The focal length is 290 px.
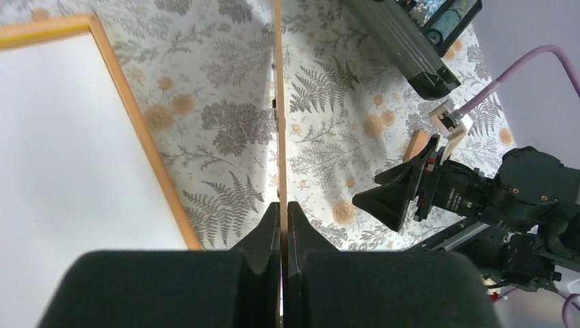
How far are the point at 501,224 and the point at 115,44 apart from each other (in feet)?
1.834

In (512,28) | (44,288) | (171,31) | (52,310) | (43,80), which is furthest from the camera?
(512,28)

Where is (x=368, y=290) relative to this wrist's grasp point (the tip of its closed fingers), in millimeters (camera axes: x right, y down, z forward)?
(10, -6, -118)

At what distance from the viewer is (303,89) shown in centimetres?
50.8

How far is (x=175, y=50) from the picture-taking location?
17.34 inches

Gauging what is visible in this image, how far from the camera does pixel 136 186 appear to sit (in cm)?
39.7

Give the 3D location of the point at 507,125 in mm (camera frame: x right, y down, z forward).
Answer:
(506, -98, 683)

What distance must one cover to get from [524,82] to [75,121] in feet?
2.965

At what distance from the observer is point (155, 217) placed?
1.314ft

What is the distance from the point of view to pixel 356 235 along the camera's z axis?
50.6cm

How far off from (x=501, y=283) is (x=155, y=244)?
0.590 metres

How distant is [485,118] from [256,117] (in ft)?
1.739

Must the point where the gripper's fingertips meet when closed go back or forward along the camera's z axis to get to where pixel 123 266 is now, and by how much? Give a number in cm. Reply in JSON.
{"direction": "back", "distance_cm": 11.6}

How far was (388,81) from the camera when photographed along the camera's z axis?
0.576 m

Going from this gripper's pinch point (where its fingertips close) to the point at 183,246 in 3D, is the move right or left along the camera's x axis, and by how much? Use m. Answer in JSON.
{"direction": "left", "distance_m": 0.148}

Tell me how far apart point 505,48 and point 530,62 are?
0.219 feet

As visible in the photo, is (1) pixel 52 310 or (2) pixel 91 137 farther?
(2) pixel 91 137

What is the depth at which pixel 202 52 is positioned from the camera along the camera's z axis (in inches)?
17.89

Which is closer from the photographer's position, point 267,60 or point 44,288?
point 44,288

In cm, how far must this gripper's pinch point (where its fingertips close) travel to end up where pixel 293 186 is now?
32.8

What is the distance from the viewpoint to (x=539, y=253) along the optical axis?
332 mm

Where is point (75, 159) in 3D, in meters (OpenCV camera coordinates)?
(-0.280, -0.010, 0.377)

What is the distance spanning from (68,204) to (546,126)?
945mm

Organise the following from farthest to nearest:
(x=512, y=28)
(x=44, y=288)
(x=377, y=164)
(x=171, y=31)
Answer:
1. (x=512, y=28)
2. (x=377, y=164)
3. (x=171, y=31)
4. (x=44, y=288)

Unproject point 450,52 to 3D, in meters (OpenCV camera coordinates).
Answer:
(0.354, -0.256, 0.648)

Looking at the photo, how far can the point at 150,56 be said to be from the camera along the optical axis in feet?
1.402

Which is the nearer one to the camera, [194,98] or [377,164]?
[194,98]
